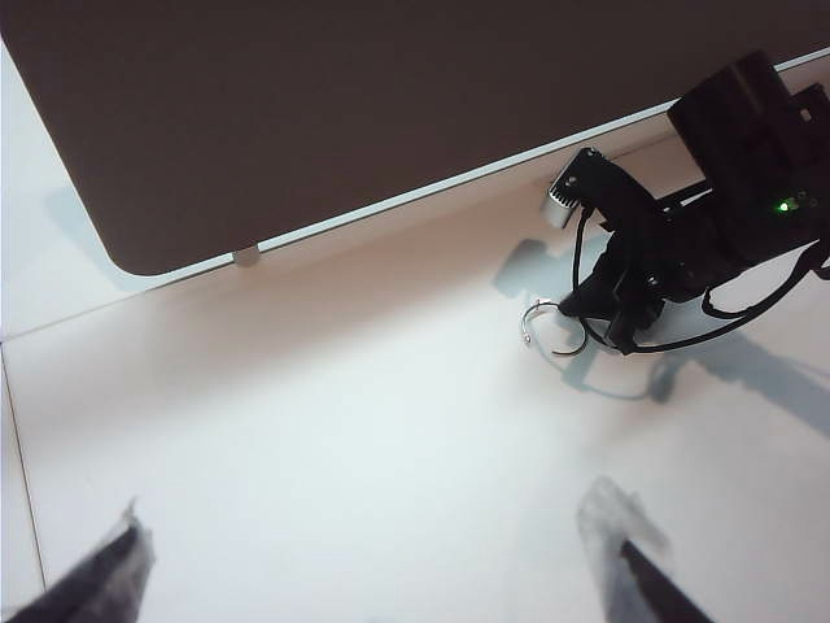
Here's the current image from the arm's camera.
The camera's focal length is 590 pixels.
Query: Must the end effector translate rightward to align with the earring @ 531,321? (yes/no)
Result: yes
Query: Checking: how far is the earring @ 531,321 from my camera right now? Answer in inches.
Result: 19.6 in
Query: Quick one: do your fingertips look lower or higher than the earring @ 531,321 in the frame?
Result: lower
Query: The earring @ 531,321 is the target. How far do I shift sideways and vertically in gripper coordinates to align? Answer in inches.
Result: 3.7 in right, 6.6 in down
